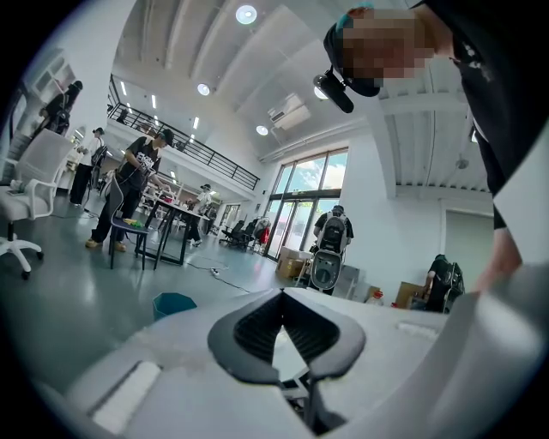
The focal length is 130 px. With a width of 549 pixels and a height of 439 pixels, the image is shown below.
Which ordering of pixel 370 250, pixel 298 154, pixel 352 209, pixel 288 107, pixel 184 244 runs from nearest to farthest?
pixel 184 244
pixel 370 250
pixel 352 209
pixel 288 107
pixel 298 154

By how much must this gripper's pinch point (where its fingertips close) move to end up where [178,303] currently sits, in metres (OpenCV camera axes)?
(-0.576, 0.417, 0.455)

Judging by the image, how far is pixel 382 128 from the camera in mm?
1044

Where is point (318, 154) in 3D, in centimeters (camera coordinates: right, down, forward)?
(154.1, -254.1, 437.1)

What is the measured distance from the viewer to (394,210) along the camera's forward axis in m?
2.065

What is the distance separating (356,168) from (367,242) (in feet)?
6.350

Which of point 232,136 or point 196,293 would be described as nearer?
point 196,293

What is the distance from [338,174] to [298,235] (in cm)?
228.4

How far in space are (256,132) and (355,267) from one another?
6878 mm

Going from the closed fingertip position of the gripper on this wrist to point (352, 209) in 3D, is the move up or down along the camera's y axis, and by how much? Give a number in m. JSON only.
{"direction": "up", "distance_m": 0.357}

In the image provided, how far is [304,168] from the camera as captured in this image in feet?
15.625

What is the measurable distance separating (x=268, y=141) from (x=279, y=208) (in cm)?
377.9

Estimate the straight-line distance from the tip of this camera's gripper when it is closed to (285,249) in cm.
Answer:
311.7

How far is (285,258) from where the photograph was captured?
303.5cm

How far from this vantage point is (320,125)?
404.0cm

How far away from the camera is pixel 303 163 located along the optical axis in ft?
16.178

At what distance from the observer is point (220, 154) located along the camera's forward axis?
5.063 meters

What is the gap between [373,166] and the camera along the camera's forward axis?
2587mm

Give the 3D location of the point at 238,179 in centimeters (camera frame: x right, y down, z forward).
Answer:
(-184.4, -207.3, 588.5)

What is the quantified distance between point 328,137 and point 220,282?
5.185m

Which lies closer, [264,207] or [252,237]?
[252,237]

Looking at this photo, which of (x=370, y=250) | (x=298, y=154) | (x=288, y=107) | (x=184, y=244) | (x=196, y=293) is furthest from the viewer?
(x=298, y=154)

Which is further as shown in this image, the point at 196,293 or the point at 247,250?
the point at 247,250

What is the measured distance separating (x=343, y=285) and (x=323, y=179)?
322.4 cm

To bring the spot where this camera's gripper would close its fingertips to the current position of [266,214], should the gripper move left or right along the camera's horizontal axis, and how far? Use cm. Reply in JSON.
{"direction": "left", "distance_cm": 47.5}

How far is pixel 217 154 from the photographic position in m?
5.065

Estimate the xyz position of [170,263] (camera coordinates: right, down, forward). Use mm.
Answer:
(-1411, 542, 1375)
